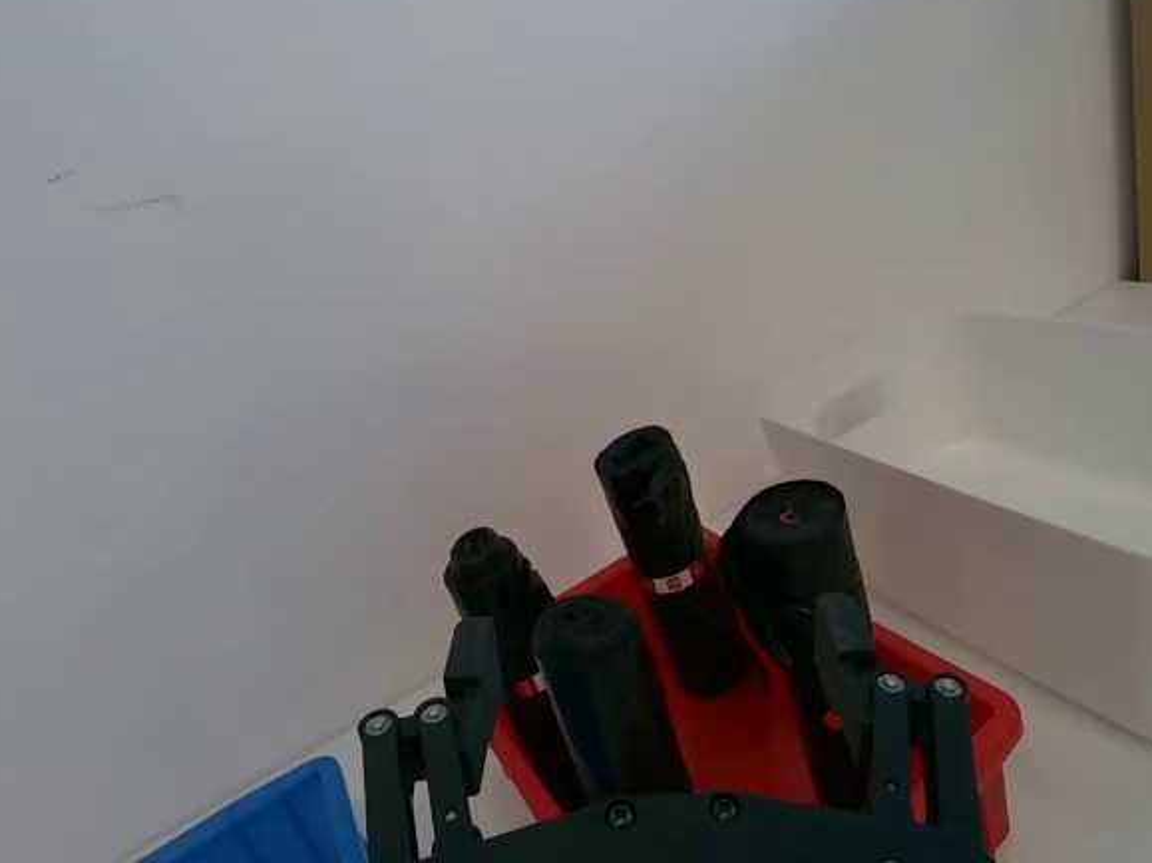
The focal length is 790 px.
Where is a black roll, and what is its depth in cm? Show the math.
Pixel: (591, 653)
Opposite edges: (560, 718), (659, 683)
Apparent size = √((659 − 560)² + (718 − 683)²) = 105 px
True size ≈ 3.8 cm
Depth = focal length × true size ÷ apparent size = 790 × 3.8 ÷ 105 = 28.6 cm
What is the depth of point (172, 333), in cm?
43.0
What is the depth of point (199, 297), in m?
0.434
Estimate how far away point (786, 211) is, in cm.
61.9
